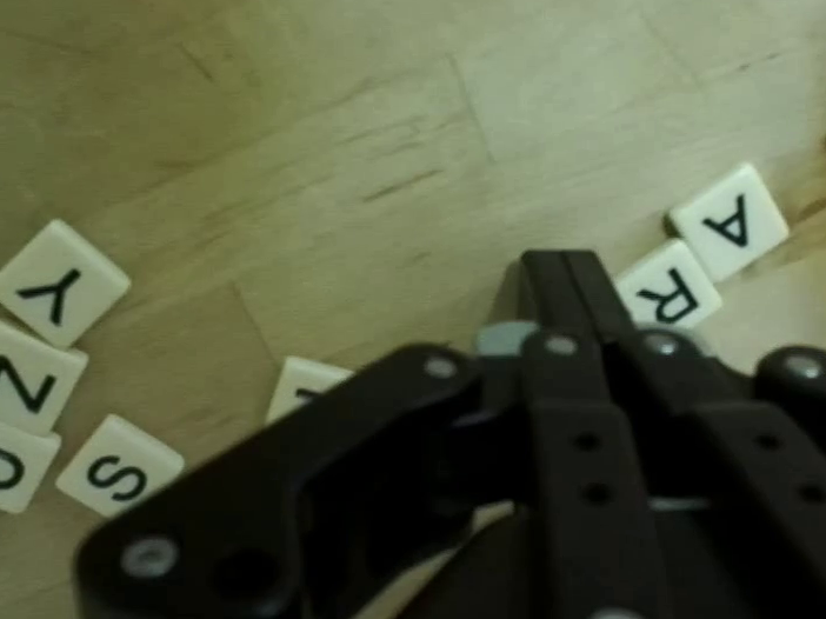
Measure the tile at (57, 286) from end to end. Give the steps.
Real span ~ 2.0 cm
Edge pixels: (23, 321), (96, 248)
Span in the image = sqrt((96 - 23)**2 + (321 - 248)**2) = 103 px
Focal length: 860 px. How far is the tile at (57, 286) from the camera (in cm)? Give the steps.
Distance from the camera = focal length * real span / span in the image = 860 * 2.0 / 103 = 16.7 cm
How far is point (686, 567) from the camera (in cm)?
8.6
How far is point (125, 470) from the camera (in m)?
0.174
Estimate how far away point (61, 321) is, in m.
0.162
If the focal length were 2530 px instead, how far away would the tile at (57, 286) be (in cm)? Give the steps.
Distance from the camera = focal length * real span / span in the image = 2530 * 2.0 / 103 = 49.1 cm
